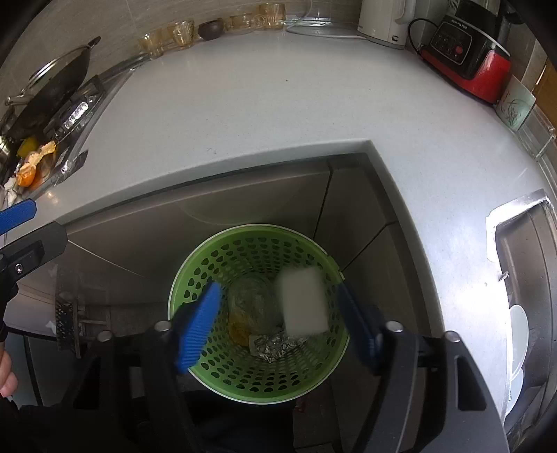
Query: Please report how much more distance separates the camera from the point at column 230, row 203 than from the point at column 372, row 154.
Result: Behind the point at column 372, row 154, at a greater camera distance, sits the point at column 230, row 203, by 8.3cm.
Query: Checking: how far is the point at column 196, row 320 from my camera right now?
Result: The depth of the point at column 196, row 320 is 8.2cm.
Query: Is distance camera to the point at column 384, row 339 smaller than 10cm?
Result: yes
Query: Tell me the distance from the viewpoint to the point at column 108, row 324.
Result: The camera depth at the point at column 108, row 324 is 85.4cm.
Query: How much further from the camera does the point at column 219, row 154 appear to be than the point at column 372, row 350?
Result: The additional distance from the camera to the point at column 219, row 154, beyond the point at column 372, row 350, is 12.2cm.
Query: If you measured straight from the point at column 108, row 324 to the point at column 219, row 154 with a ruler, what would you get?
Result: The direct distance between the point at column 108, row 324 and the point at column 219, row 154 works out to 128.8cm.
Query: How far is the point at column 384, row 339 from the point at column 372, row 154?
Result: The direct distance between the point at column 384, row 339 and the point at column 372, row 154 works out to 17.3cm.
